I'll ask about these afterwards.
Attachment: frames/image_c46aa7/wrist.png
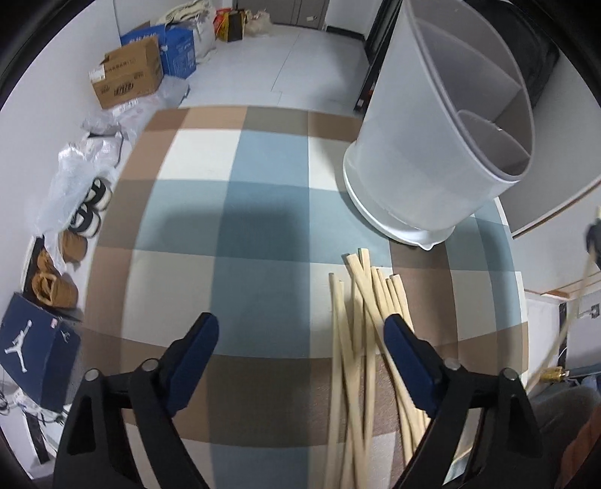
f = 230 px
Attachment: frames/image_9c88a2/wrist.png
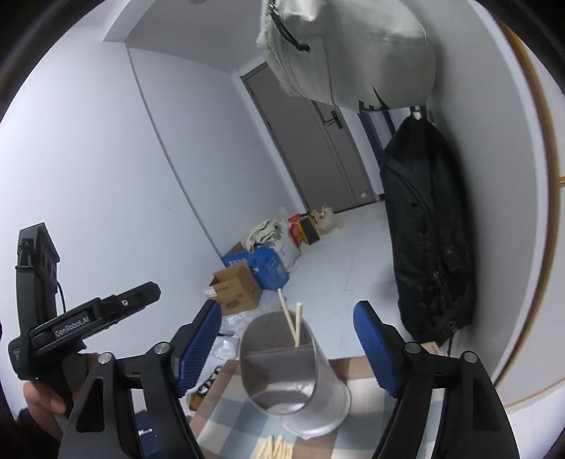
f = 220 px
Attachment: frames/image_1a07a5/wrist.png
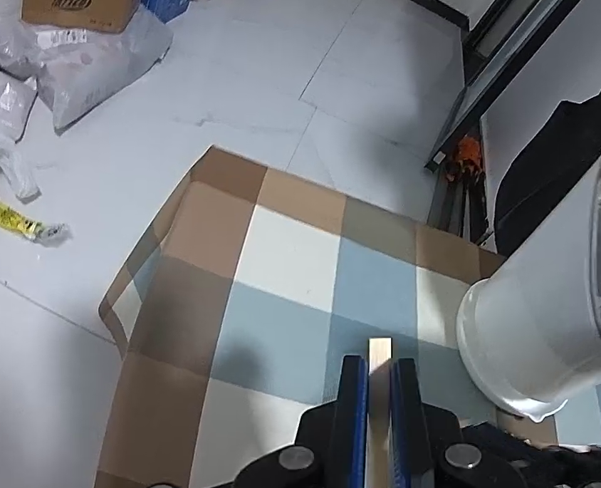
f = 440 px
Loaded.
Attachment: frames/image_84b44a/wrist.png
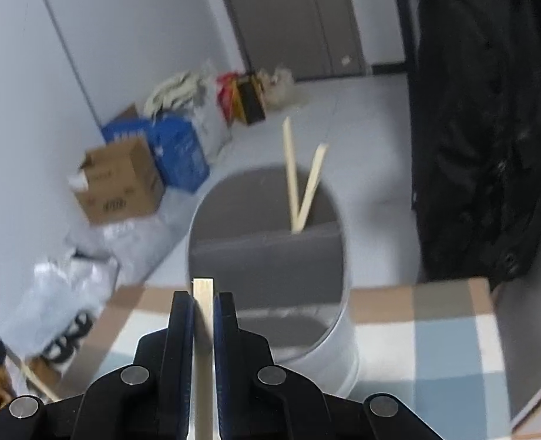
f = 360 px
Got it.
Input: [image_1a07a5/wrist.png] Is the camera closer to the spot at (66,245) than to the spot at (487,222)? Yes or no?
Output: yes
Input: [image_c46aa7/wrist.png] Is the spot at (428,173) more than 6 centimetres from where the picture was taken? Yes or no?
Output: yes
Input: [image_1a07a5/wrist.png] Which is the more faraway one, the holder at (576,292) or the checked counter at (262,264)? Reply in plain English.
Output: Probably the checked counter.
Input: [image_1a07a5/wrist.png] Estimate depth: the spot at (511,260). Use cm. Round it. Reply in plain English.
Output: Roughly 25 centimetres.
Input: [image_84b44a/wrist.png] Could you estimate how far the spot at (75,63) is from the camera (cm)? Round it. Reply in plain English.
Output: The spot at (75,63) sits about 109 centimetres away.
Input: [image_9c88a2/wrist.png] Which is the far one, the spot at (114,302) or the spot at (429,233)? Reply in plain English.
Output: The spot at (429,233), by depth.
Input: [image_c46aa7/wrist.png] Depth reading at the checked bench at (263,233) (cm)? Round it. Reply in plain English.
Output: Close to 15 centimetres.
